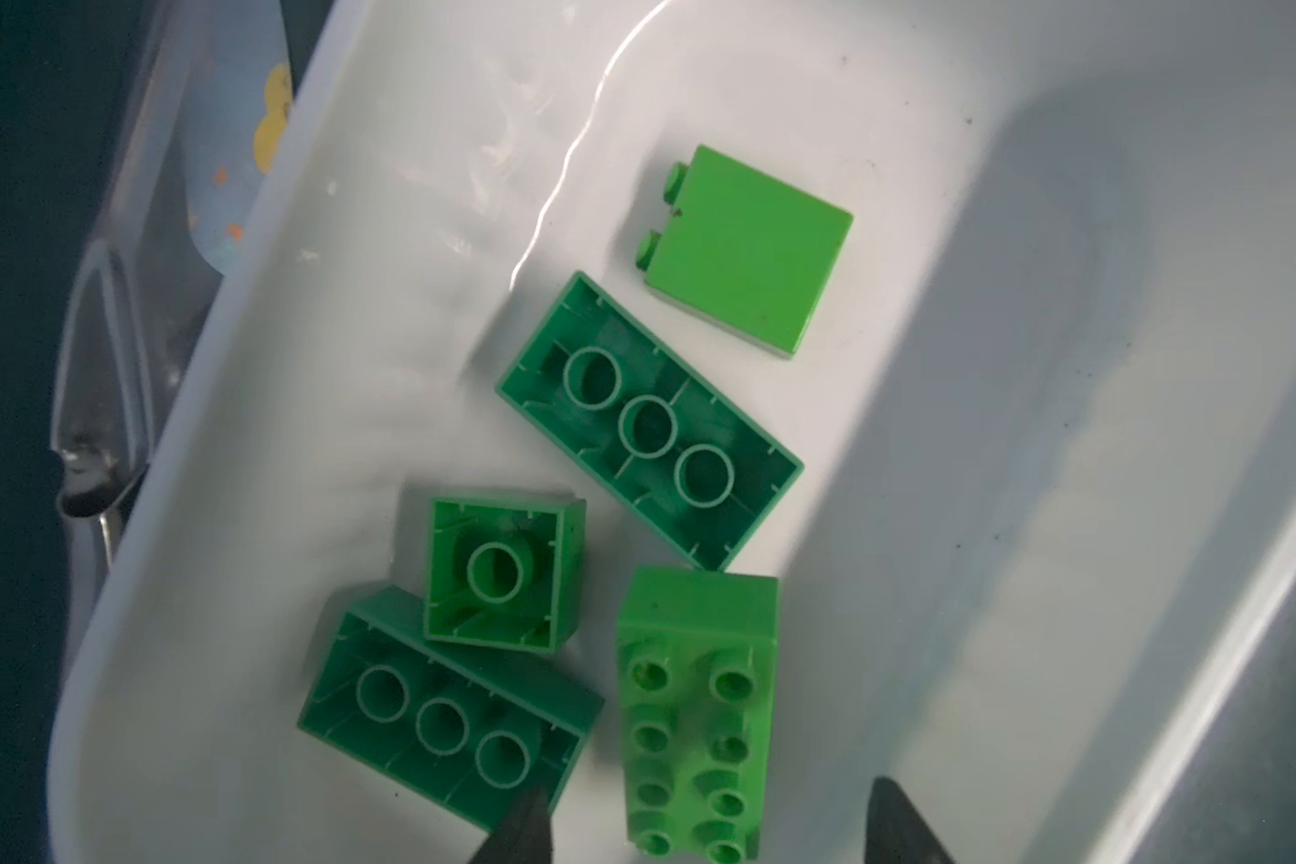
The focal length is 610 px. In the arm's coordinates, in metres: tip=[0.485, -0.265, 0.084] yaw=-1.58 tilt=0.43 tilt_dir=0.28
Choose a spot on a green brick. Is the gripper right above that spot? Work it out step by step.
Green brick: pixel (616, 399)
Spot straight below the gripper: (714, 727)
Error right in the image ≈ -0.025 m
Error up in the image ≈ 0.059 m
Image right, in the arm's axes = (cos(yaw), sin(yaw)) = (cos(-1.58), sin(-1.58)) = (-0.009, -1.000)
Image up, in the arm's axes = (-sin(yaw), cos(yaw)) = (1.000, -0.009)
Move = error right × image right + error up × image up = -0.025 × (-0.009, -1.000) + 0.059 × (1.000, -0.009) = (0.059, 0.024) m
New position = tip + move = (0.485, -0.265) + (0.059, 0.024) = (0.544, -0.241) m
Length of the move = √(0.059² + 0.024²) = 0.064 m
Lined up (within 0.02 m)? 0.064 ≥ 0.02, so no
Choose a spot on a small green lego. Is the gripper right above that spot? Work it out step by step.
Small green lego: pixel (744, 254)
Spot straight below the gripper: (714, 727)
Error right in the image ≈ 0.004 m
Error up in the image ≈ 0.088 m
Image right, in the arm's axes = (cos(yaw), sin(yaw)) = (cos(-1.58), sin(-1.58)) = (-0.009, -1.000)
Image up, in the arm's axes = (-sin(yaw), cos(yaw)) = (1.000, -0.009)
Move = error right × image right + error up × image up = 0.004 × (-0.009, -1.000) + 0.088 × (1.000, -0.009) = (0.088, -0.005) m
New position = tip + move = (0.485, -0.265) + (0.088, -0.005) = (0.573, -0.270) m
Length of the move = √(0.088² + (-0.005)²) = 0.088 m
Lined up (within 0.02 m)? 0.088 ≥ 0.02, so no
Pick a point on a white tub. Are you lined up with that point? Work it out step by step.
White tub: pixel (1128, 79)
Spot straight below the gripper: (714, 727)
Error right in the image ≈ 0.078 m
Error up in the image ≈ 0.115 m
Image right, in the arm's axes = (cos(yaw), sin(yaw)) = (cos(-1.58), sin(-1.58)) = (-0.009, -1.000)
Image up, in the arm's axes = (-sin(yaw), cos(yaw)) = (1.000, -0.009)
Move = error right × image right + error up × image up = 0.078 × (-0.009, -1.000) + 0.115 × (1.000, -0.009) = (0.114, -0.079) m
New position = tip + move = (0.485, -0.265) + (0.114, -0.079) = (0.599, -0.344) m
Length of the move = √(0.114² + (-0.079)²) = 0.139 m
Lined up (within 0.02 m)? 0.139 ≥ 0.02, so no
